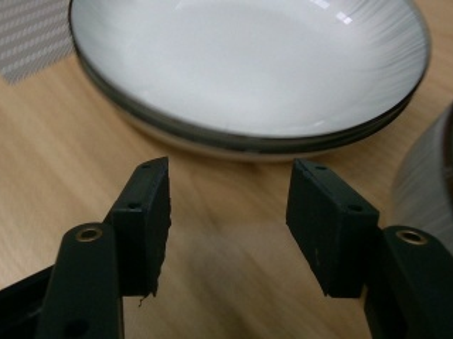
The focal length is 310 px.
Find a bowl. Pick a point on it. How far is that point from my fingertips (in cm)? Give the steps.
Where the fingertips would meet: at (223, 186), depth ≈ 11.2 cm
Bowl: at (261, 78), depth ≈ 17.3 cm
Forward = object depth - fingertip depth = 17.3 - 11.2 = 6.1 cm
Right of the fingertips ≈ 2.6 cm
Down from the fingertips ≈ -5.8 cm
Distance = √(forward² + right² + down²) = √(6.1² + 2.6² + (-5.8)²) = 8.8 cm
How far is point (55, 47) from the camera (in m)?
0.191
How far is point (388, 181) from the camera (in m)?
0.151
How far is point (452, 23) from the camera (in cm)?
22.8
